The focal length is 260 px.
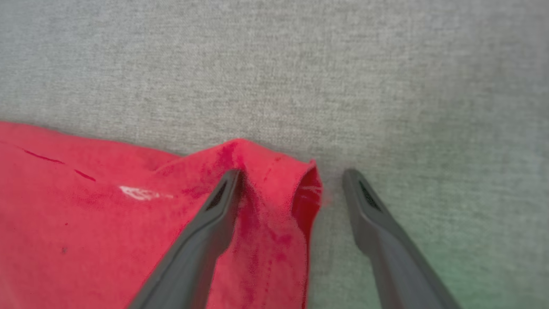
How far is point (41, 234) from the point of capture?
0.13 m

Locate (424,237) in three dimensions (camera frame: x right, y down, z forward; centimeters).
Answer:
(5.2, 2.9, 8.4)

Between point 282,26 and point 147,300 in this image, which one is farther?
point 282,26

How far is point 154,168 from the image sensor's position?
0.363 ft

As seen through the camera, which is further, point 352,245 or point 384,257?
point 352,245

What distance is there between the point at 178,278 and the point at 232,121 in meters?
0.07

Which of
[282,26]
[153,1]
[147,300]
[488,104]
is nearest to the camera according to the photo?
[147,300]

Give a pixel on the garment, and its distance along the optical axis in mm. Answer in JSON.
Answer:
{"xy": [86, 228], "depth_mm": 120}

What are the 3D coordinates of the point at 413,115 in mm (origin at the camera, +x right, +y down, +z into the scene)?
(50, -14, 90)

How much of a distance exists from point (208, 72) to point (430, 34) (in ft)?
0.30

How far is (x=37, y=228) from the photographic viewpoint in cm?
12.8

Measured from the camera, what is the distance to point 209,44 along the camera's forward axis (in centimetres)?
11.8

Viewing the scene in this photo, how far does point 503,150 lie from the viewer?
0.08 meters

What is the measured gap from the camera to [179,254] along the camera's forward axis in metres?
0.07

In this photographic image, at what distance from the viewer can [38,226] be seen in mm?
128

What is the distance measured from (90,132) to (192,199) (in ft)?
0.23

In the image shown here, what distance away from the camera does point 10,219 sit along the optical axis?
13.3 cm

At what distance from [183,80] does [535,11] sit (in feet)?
0.46
